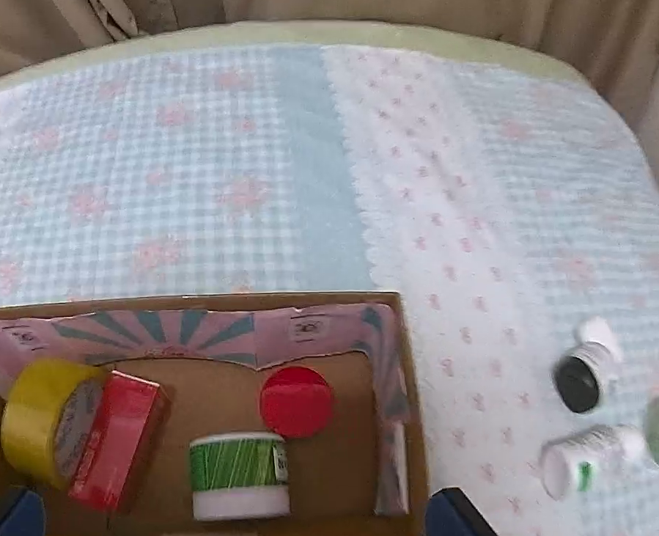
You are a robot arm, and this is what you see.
1. Of the two, the green label seen at x=586, y=458 and the white lid seen at x=239, y=477, which one is farther back?
green label
2. Of the two, the black cap seen at x=582, y=377 and the yellow tape roll seen at x=38, y=418, which one is farther back?
black cap
3. Of the two, the red box seen at x=118, y=439 and the surface at x=295, y=134, which one is farther back?
surface at x=295, y=134
4. Of the two, the surface at x=244, y=427 and the surface at x=507, y=227, which one is farther back?
surface at x=507, y=227
5. What's the depth of the red lid seen at x=295, y=401 in this frame? I need it in centimeters. Digits only.
29.6
6. Is the distance from the camera to the surface at x=234, y=380 greater than the distance to the surface at x=331, y=53? Answer yes or no.
no
